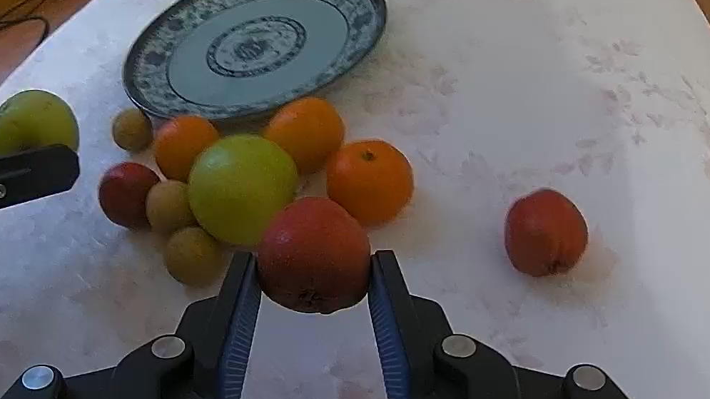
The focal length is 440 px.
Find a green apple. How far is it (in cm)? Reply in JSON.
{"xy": [242, 188], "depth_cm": 16.4}
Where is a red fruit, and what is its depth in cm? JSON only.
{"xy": [127, 193], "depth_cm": 18.9}
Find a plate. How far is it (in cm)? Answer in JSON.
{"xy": [255, 43], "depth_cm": 28.4}
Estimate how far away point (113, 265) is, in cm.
19.2
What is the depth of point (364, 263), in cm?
11.1
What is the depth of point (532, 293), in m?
0.150
